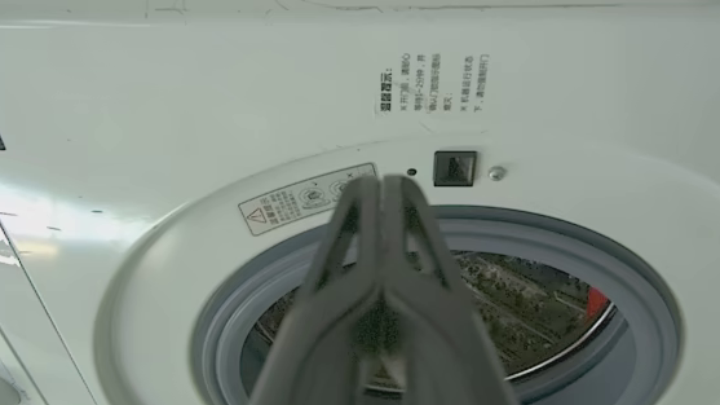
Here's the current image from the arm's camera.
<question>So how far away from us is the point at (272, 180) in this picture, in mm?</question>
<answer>about 336 mm</answer>
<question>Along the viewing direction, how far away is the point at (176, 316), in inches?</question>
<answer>about 16 in</answer>
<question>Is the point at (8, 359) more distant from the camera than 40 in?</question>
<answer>no</answer>
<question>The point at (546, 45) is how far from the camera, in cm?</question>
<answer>about 26 cm</answer>
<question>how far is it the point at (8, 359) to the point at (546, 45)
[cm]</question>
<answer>about 40 cm</answer>
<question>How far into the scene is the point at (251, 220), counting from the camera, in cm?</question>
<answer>about 36 cm</answer>
